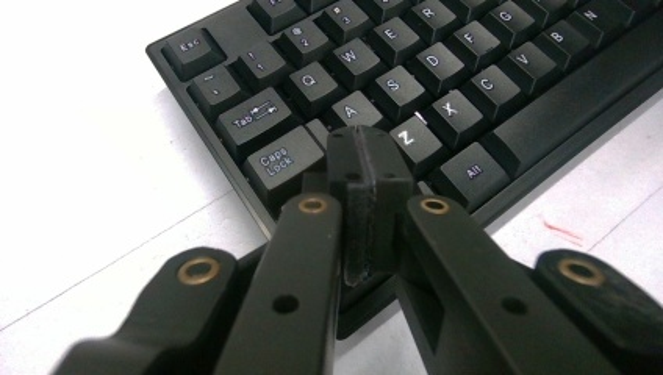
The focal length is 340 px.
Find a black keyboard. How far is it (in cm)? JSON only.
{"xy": [493, 82], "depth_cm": 12.0}
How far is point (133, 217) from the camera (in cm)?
12.2
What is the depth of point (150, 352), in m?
0.041
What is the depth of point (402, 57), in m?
0.126
